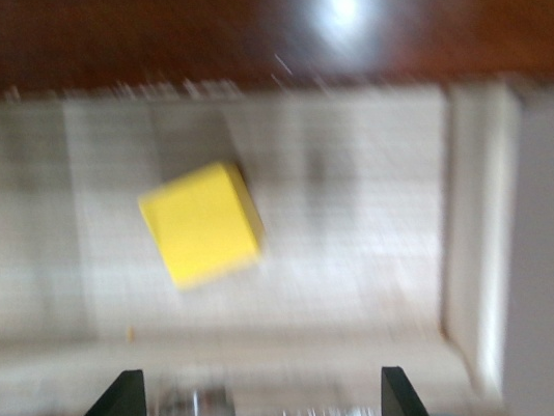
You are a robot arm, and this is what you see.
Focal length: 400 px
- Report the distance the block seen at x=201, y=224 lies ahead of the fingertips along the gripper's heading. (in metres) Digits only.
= 0.075
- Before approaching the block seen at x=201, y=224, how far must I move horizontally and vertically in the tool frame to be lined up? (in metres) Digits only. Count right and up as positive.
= (-0.039, 0.054)
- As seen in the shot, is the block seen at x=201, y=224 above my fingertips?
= yes
